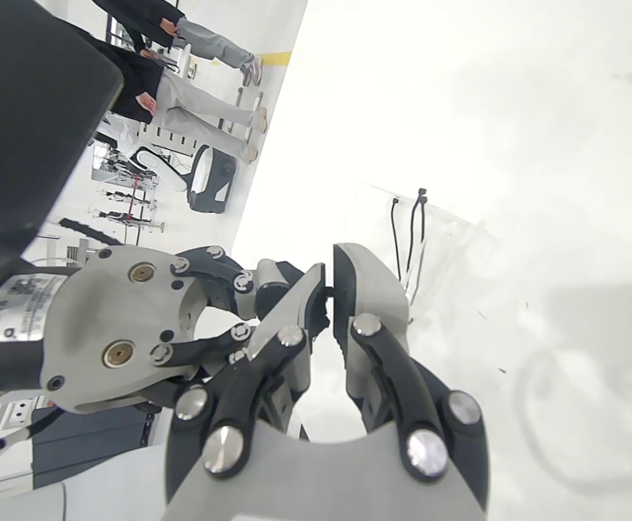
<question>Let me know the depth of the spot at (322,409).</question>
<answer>30.2 centimetres</answer>
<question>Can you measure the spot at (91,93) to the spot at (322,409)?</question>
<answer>31.8 centimetres</answer>
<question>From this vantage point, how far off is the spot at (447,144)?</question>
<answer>22.4 centimetres</answer>
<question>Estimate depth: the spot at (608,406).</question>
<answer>13.2 centimetres</answer>
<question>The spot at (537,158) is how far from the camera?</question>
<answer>17.1 centimetres</answer>
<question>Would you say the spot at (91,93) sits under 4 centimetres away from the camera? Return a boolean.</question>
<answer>false</answer>
